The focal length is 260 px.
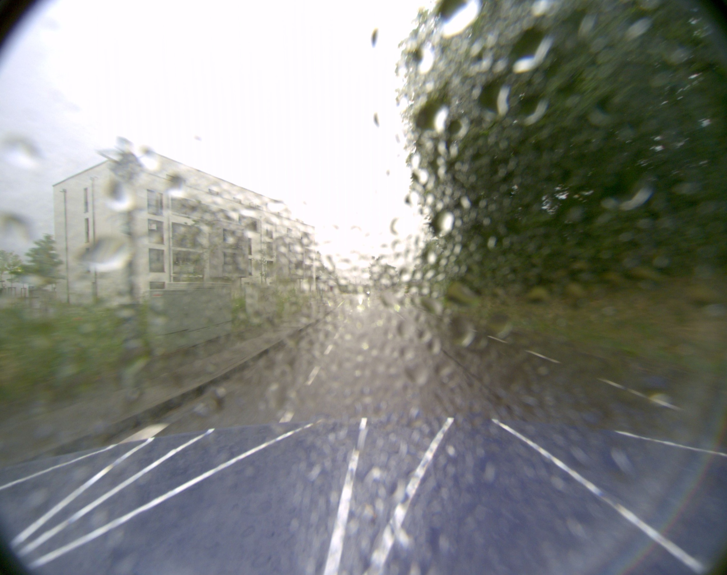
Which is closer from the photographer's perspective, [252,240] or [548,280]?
[548,280]

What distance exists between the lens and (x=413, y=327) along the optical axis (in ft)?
34.7

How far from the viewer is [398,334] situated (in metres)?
8.90

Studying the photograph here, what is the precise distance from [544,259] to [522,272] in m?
2.35

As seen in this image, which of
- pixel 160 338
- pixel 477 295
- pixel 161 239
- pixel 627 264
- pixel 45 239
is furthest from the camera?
pixel 161 239

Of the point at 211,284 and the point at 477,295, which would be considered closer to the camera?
the point at 477,295

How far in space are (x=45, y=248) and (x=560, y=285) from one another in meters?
22.2

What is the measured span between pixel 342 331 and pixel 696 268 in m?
10.5

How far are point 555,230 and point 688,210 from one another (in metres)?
2.83

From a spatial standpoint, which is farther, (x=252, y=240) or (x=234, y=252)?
(x=252, y=240)

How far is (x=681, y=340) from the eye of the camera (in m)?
5.25

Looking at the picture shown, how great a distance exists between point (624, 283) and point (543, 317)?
248 cm

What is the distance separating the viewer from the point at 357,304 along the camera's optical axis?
85.8 ft

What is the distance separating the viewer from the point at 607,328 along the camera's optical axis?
22.3 feet

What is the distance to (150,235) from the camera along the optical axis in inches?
1007

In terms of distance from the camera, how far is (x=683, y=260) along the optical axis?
6.63 m

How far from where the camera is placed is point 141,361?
521 centimetres

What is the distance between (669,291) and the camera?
670 cm

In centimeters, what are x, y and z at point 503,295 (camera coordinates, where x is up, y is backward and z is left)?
(-30, -1443, -780)

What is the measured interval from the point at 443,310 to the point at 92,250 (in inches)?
1299

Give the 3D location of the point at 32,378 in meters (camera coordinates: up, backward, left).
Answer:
(-1.29, -3.78, 4.92)

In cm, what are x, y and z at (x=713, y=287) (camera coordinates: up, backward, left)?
(8, -593, -809)

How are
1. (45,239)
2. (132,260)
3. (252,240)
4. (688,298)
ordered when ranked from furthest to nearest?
(252,240), (132,260), (45,239), (688,298)
